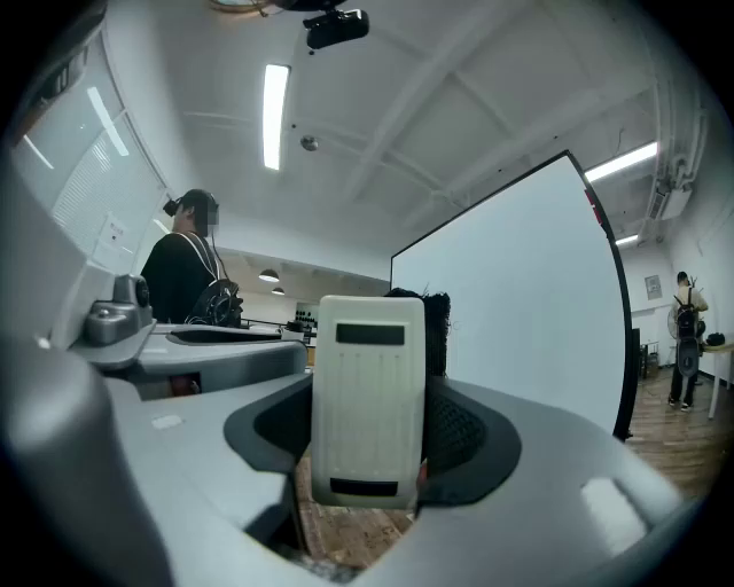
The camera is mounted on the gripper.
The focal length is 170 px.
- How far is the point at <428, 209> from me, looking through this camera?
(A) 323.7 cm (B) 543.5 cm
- A
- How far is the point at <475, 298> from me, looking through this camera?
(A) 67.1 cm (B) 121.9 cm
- A
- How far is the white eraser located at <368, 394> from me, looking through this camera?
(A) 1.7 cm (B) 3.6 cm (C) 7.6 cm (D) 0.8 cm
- C
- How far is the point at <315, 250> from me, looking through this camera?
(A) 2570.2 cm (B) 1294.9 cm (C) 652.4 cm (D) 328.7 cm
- D
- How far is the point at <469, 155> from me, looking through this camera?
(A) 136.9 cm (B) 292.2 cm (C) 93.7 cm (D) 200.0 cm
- D
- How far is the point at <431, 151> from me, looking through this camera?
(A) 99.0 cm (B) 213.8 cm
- B
